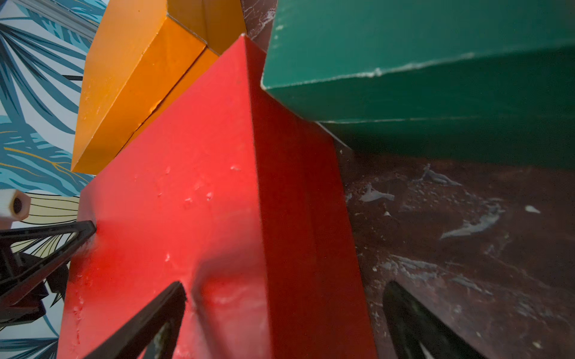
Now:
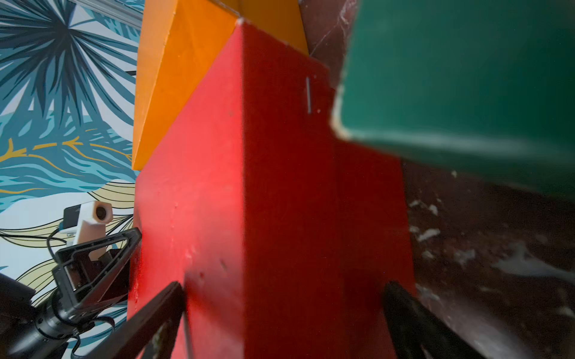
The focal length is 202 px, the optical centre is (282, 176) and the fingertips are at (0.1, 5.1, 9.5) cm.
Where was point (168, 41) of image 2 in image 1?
[146, 51]
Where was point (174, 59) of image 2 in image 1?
[148, 66]
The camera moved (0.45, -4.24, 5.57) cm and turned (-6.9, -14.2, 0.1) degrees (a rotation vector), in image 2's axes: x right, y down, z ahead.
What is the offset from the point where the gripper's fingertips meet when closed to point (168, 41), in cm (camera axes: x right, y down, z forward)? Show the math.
Match in image 1: (146, 51)
Lens distortion: small
With the camera's turn undone = (146, 51) rotated by (6.9, 14.2, -0.1) degrees = (202, 34)
Shift in x = 202 − 168 = 34 px
Pixels from centre = 202 − 282 = -80 px
Depth = (focal length × move right − pixels from centre × move ahead) / shift = (202 × 0.45 − (-80) × 5.57) / 34 = (90.9 − (-445.6)) / 34 = 536.5 / 34 = 15.8 cm
Right of the camera ≈ -8.9 cm
Down from the camera ≈ -9.9 cm
From the fingertips = (right, down, depth) − fingertips = (-8.9, -9.9, 15.8) − (0.1, 5.1, 9.5) = (-9.0, -15.0, 6.3) cm
Between the fingers? no
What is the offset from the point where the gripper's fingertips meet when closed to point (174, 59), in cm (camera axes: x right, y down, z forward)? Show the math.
Match in image 1: (148, 66)
Lens distortion: small
With the camera's turn undone = (148, 66) rotated by (6.9, 14.2, -0.1) degrees = (204, 49)
Shift in x = 204 − 174 = 30 px
Pixels from centre = 204 − 282 = -78 px
Depth = (focal length × move right − pixels from centre × move ahead) / shift = (202 × 0.45 − (-78) × 5.57) / 30 = (90.9 − (-434.46)) / 30 = 525.36 / 30 = 17.5 cm
Right of the camera ≈ -9.4 cm
Down from the camera ≈ -9.4 cm
From the fingertips = (right, down, depth) − fingertips = (-9.4, -9.4, 17.5) − (0.1, 5.1, 9.5) = (-9.5, -14.5, 8.0) cm
Between the fingers? no
